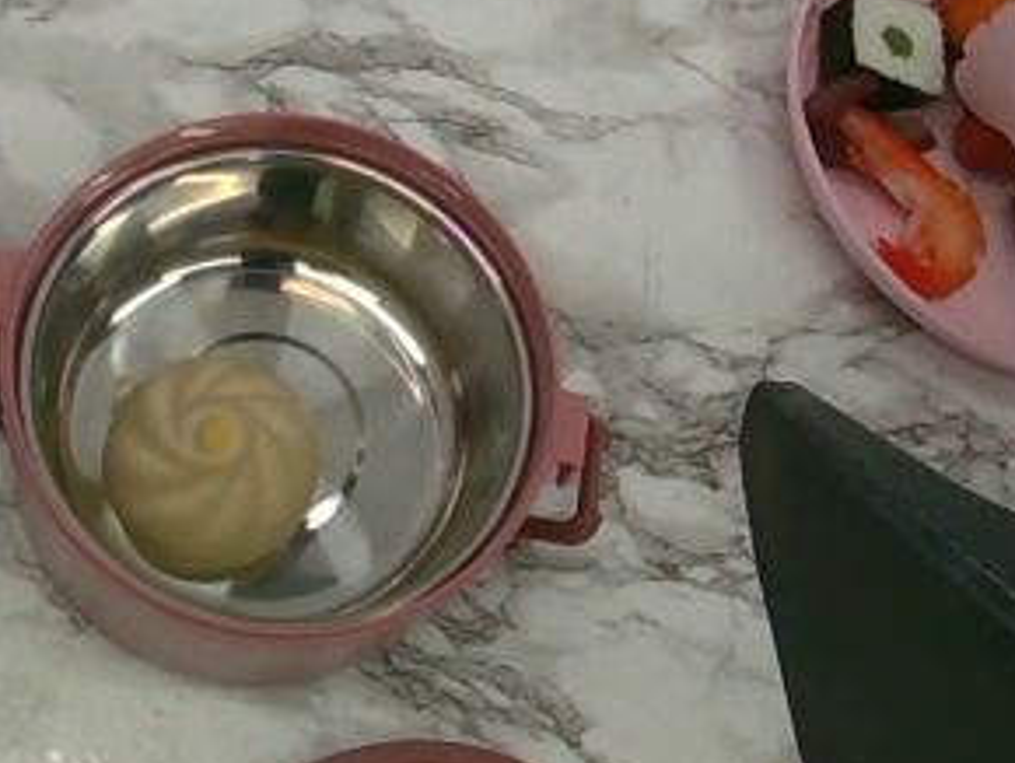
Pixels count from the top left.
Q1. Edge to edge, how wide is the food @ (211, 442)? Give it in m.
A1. 0.057 m.

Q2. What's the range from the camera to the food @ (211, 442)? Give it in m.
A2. 0.362 m.

